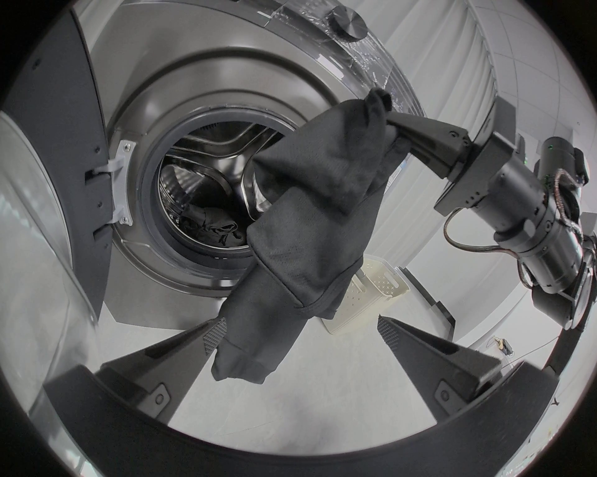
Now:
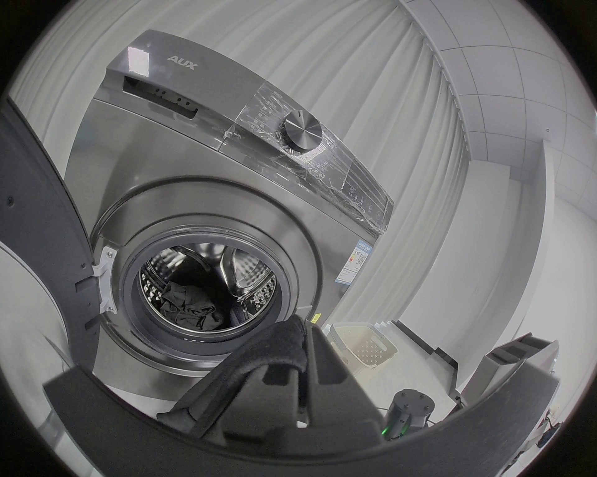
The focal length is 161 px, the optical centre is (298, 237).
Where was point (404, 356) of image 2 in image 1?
[409, 301]
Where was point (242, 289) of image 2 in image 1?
[261, 212]
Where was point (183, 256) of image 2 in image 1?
[202, 178]
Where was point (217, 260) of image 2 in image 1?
[238, 180]
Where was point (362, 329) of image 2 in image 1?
[376, 264]
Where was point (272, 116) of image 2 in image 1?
[319, 7]
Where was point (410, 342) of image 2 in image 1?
[415, 290]
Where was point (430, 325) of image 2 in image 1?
[436, 277]
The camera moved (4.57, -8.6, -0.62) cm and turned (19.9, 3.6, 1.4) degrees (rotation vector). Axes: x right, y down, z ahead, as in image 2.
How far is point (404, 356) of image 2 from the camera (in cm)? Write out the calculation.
In image 1: (409, 301)
Lens distortion: too large to triangulate
Depth by eye: about 123.8 cm
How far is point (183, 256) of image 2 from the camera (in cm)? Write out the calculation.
In image 1: (202, 178)
Lens distortion: too large to triangulate
Depth by eye: about 47.3 cm
